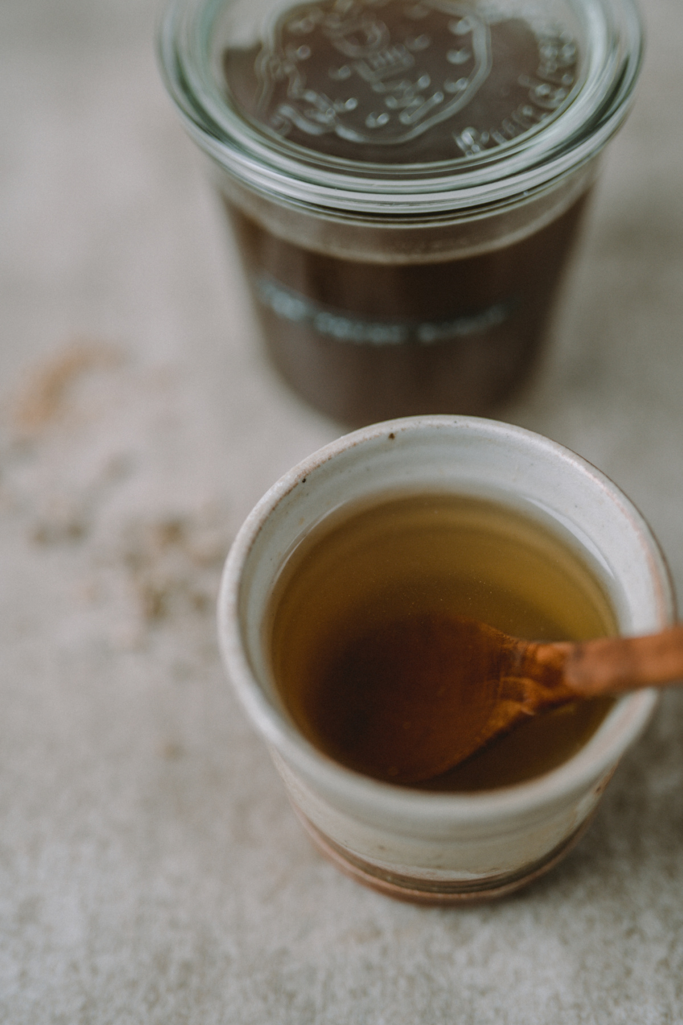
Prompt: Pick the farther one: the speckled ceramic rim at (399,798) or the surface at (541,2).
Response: The surface at (541,2).

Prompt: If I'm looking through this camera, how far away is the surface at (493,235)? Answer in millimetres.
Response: 257 mm.

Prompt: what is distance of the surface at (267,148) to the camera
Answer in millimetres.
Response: 249 mm.

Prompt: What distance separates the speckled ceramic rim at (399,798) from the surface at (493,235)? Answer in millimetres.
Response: 131 mm.

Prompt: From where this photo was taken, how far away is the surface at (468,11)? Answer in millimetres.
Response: 274 mm.

